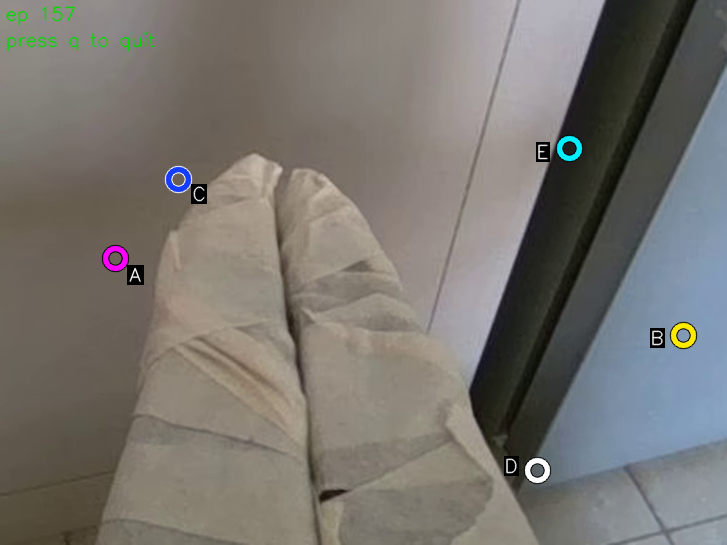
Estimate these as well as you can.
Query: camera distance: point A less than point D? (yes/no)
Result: yes
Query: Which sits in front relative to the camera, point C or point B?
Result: point C
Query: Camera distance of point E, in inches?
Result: ~34.1 in
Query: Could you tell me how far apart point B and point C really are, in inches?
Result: ~19.1 in
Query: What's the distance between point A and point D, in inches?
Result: ~20.8 in
